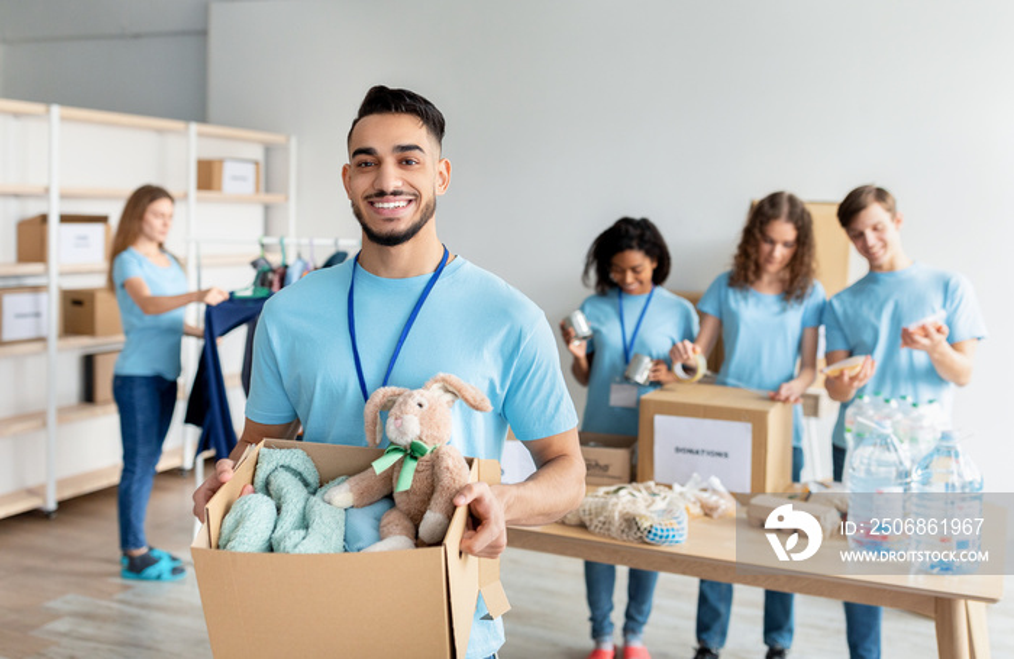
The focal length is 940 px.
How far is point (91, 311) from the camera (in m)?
4.543
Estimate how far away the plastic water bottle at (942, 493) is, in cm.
201.2
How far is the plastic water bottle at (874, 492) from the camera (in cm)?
216.8
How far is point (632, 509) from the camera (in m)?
2.295
